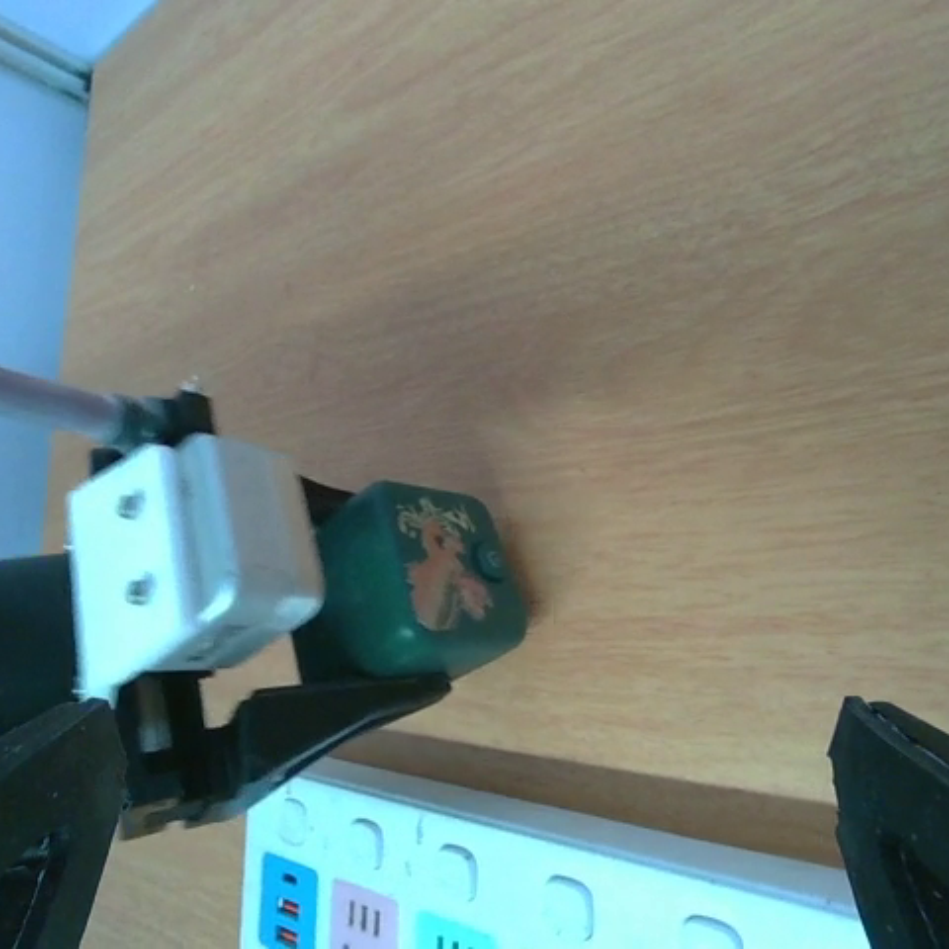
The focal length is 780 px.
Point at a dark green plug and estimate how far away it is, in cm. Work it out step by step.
Position in the image: (424, 598)
Edges: (412, 487), (412, 673)
Size in the image = 673 - 487 = 186 px
Actual size ≈ 5.8 cm
Distance from the camera = focal length · actual size / size in the image = 780 · 5.8 / 186 = 24.3 cm
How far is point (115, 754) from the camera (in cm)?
9.3
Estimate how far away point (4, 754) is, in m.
0.077
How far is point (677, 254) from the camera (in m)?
0.257
